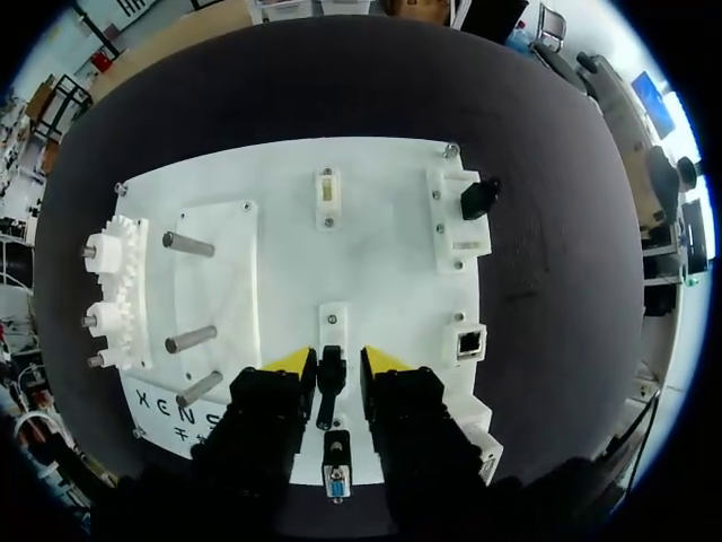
Question: How far away does the point at (376, 73) sit from the point where this was shot?
A) 24.5 centimeters
B) 15.8 centimeters
C) 59.0 centimeters
D) 38.0 centimeters
Answer: B

Question: Which object, the point at (219, 361) or the point at (492, 132), has more distance to the camera?
A) the point at (492, 132)
B) the point at (219, 361)
Answer: A

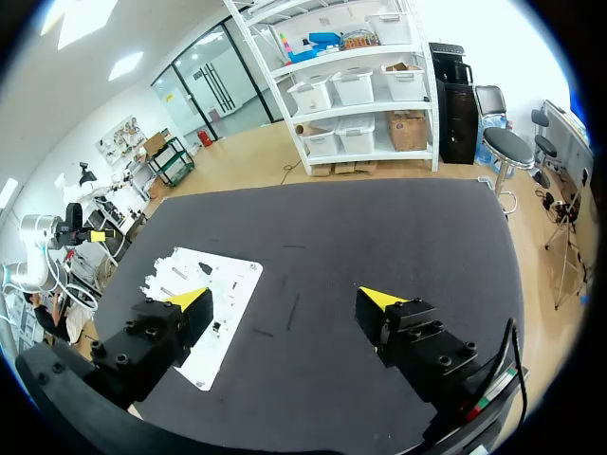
Question: How far away does the point at (237, 64) sit from the point where this was shot?
A) 58.0 centimeters
B) 115.0 centimeters
C) 227.8 centimeters
Answer: C

Question: Which object, the point at (266, 344) or the point at (153, 82), has more distance to the camera?
A) the point at (153, 82)
B) the point at (266, 344)
Answer: A

